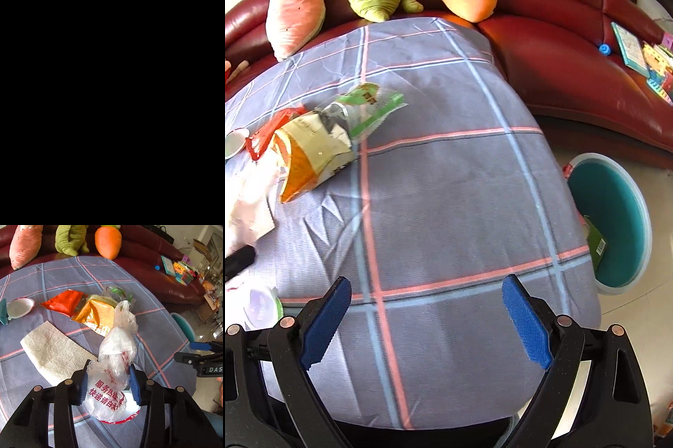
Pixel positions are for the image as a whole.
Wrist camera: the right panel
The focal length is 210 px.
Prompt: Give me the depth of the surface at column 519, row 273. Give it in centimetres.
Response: 17.8 cm

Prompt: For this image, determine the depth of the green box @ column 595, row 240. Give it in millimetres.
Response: 374 mm

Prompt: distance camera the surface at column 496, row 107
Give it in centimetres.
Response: 23.1 cm

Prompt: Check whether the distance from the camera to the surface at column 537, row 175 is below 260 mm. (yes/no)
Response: yes

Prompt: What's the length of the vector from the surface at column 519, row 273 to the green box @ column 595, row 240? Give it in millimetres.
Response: 322 mm

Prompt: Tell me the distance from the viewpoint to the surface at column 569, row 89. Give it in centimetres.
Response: 40.3 cm

